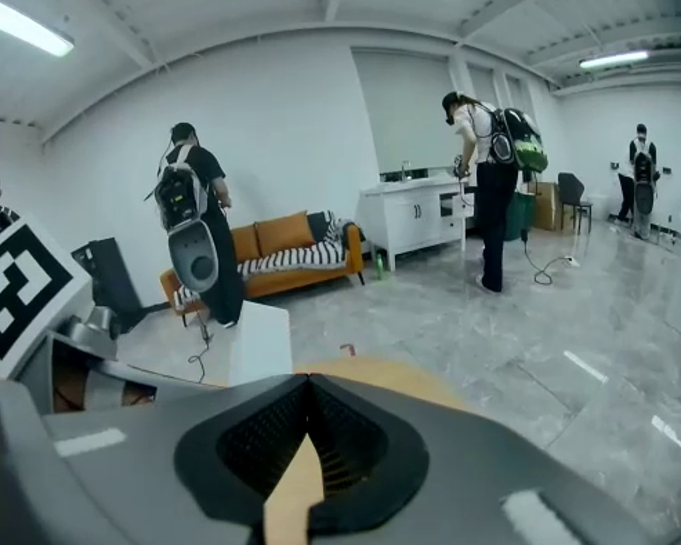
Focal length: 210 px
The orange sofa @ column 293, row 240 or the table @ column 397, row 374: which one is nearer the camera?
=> the table
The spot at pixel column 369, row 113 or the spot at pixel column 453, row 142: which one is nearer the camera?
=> the spot at pixel column 369, row 113
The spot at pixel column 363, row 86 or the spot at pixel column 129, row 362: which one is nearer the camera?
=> the spot at pixel column 129, row 362
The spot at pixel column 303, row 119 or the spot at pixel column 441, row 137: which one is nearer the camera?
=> the spot at pixel column 303, row 119
